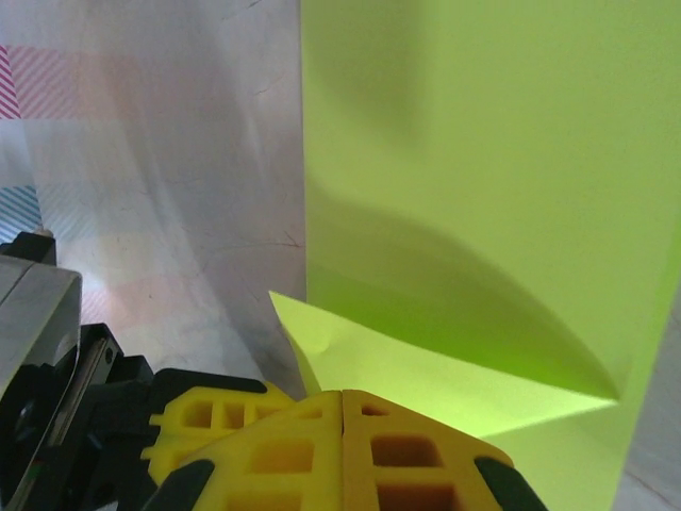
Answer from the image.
Q: Say the depth of point column 68, row 345. (Unit: inches)
A: 5.0
Q: Q: distance between point column 310, row 115 and point column 584, row 478? (Unit: inches)
A: 4.6
Q: What's the 3D distance point column 93, row 416 to point column 68, row 345? (Unit: inches)
A: 1.0
Q: What's the 3D distance point column 40, row 390 to point column 70, row 36? (Unit: inches)
A: 11.2
Q: Can you see whether point column 203, row 44 or point column 310, row 115 is farther from the camera?
A: point column 203, row 44
Q: Please tell me the depth of point column 40, row 390 as seen from the camera. (Unit: inches)
A: 4.1
Q: From the camera's viewpoint, is point column 584, row 478 closer in than point column 70, row 36? Write 1 for yes and 0 for no.
A: 1
Q: Give the depth of point column 93, row 416 relative to the camera. (Unit: inches)
A: 5.2
